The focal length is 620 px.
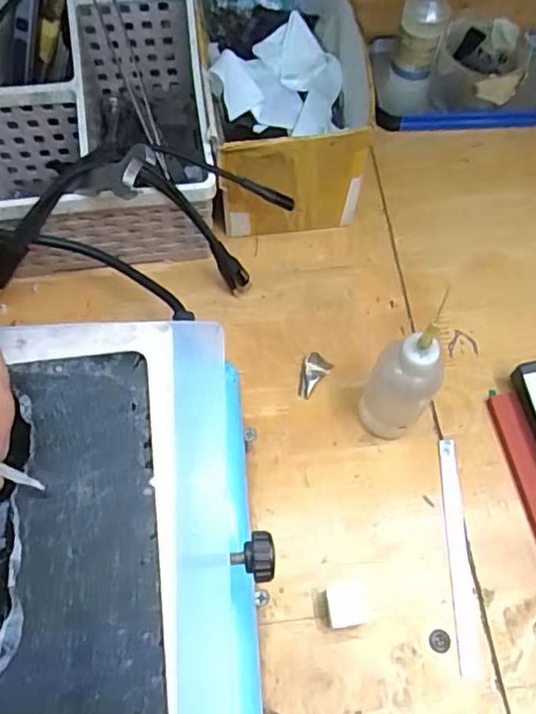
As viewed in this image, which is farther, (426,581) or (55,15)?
(55,15)

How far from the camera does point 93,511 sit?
0.711 ft

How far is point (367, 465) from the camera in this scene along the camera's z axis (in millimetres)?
365

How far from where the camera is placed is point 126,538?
0.212 m

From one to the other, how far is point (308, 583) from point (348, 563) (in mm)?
25

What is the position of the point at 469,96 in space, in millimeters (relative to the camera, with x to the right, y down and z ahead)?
(148, -191, 452)

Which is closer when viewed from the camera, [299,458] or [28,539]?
[28,539]

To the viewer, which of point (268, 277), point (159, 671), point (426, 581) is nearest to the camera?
point (159, 671)

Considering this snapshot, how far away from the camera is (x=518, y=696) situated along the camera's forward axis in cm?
30.6

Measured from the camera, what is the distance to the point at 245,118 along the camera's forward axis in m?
0.396

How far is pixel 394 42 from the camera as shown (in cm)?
49.5

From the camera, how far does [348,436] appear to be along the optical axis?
1.214 feet

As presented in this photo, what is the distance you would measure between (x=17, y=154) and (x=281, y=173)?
0.582 ft

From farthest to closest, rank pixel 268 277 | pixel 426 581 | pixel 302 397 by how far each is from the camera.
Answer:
pixel 268 277, pixel 302 397, pixel 426 581

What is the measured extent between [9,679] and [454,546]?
0.237 metres

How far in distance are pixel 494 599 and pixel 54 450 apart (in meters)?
0.244

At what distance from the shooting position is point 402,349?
306 millimetres

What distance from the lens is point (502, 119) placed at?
46.5 centimetres

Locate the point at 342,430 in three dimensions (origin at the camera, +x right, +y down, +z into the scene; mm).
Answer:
(45, 44, 371)

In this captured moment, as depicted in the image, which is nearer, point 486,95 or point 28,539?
point 28,539

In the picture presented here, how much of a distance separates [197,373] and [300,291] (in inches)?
6.66

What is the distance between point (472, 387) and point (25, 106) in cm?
32.3

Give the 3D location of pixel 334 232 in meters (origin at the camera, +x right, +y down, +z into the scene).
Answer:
(0.047, -0.087, 0.433)
